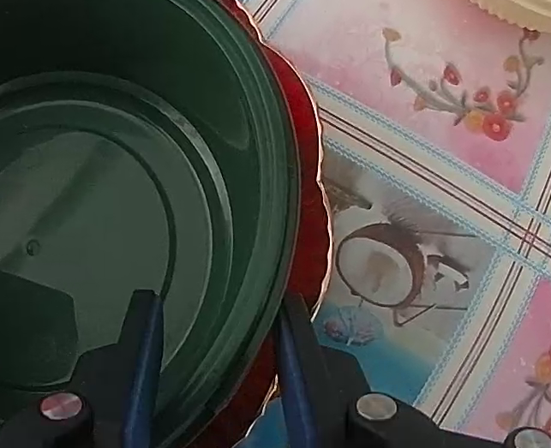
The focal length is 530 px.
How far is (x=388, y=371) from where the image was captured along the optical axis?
17.8 centimetres

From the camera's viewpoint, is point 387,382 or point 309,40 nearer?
point 387,382

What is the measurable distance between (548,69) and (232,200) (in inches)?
6.18

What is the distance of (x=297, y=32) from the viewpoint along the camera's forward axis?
0.215m

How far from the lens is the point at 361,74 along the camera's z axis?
20.9 cm

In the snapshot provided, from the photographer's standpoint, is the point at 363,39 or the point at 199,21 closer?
the point at 199,21

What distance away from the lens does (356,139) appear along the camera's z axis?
0.661 ft

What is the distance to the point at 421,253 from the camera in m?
0.189

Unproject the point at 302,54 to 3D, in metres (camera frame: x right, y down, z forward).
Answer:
(0.012, -0.070, 0.212)

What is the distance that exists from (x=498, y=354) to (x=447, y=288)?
0.105 feet

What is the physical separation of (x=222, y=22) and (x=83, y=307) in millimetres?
101

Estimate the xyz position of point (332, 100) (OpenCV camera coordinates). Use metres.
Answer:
(0.023, -0.049, 0.206)

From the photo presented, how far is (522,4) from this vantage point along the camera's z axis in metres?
0.169

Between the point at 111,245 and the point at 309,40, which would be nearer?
the point at 111,245

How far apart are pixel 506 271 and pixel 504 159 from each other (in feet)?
0.148

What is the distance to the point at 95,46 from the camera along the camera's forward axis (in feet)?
0.556

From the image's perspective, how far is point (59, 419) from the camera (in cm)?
7.4

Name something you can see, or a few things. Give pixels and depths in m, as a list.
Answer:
- counter [520,190]: 0.195 m
